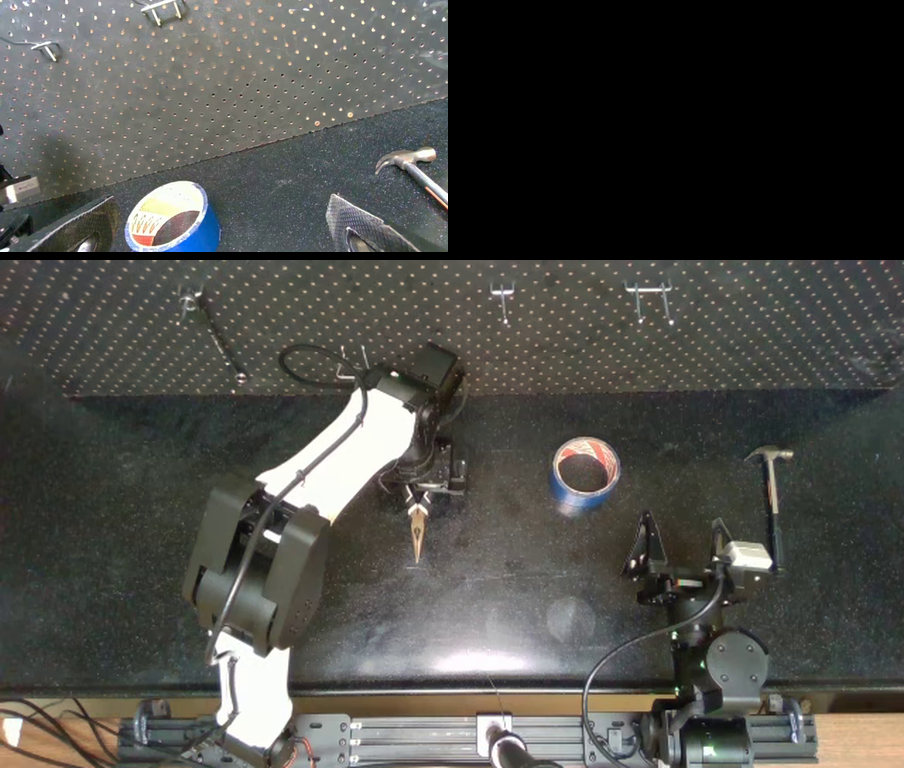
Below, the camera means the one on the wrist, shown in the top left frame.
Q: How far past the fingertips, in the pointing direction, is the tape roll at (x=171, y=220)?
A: about 12.7 cm
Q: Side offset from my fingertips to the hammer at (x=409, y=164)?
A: 20.0 cm right
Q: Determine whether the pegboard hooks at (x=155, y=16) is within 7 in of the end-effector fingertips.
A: no
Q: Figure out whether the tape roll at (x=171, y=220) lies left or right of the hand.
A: left
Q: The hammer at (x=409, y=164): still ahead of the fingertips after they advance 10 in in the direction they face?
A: no
